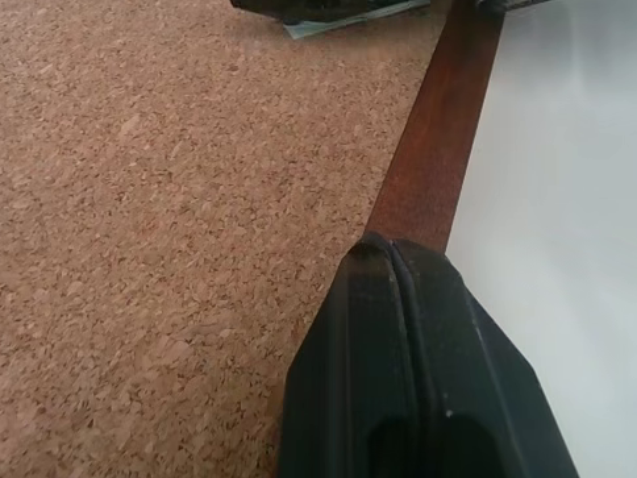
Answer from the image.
Q1. Is the surface at <203, 137> more in the foreground than the surface at <548, 49>?
a) Yes
b) No
A1. a) Yes

Q2. Distance of the surface at <538, 307> from the lens?
a) 11.8 cm
b) 23.5 cm
A2. a) 11.8 cm

Q3. What's farther from the viewpoint: the surface at <254, 424> or the surface at <420, 136>?
a) the surface at <254, 424>
b) the surface at <420, 136>
A3. b) the surface at <420, 136>

